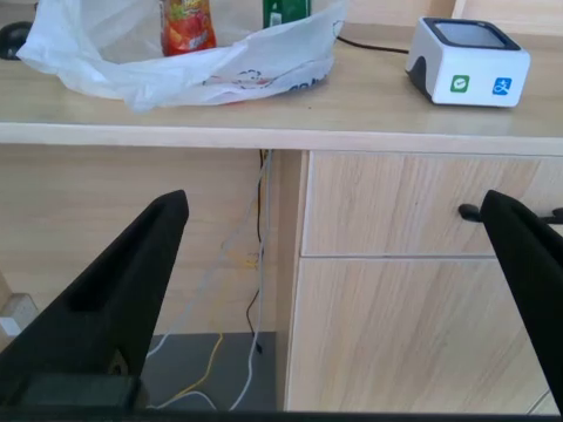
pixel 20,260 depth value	42.4 in
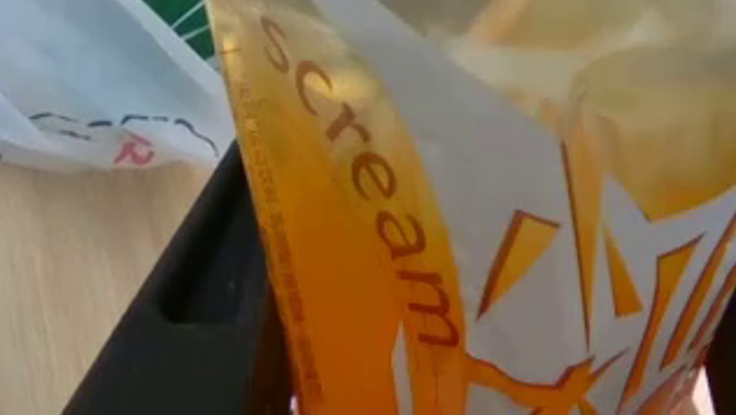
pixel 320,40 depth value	2.5 in
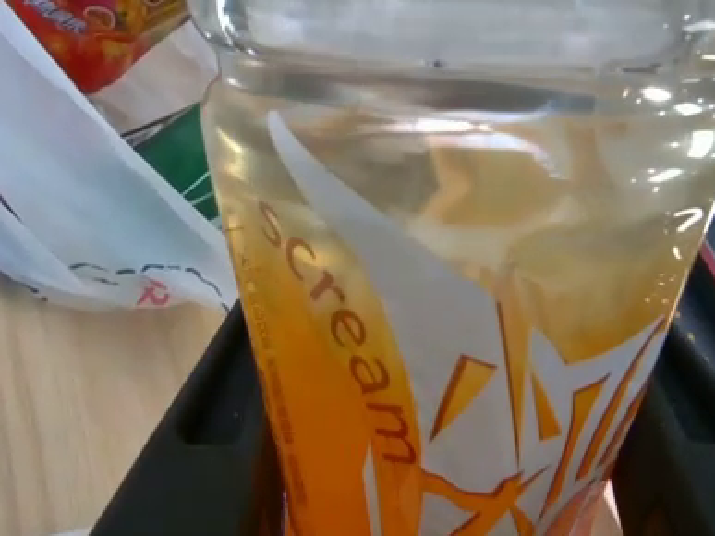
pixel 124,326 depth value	11.4 in
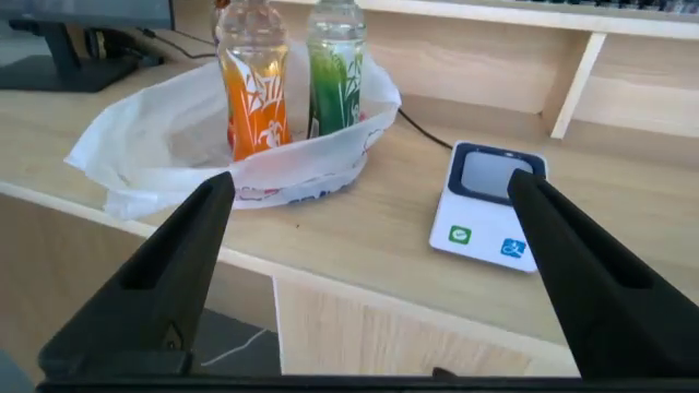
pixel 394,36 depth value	25.9 in
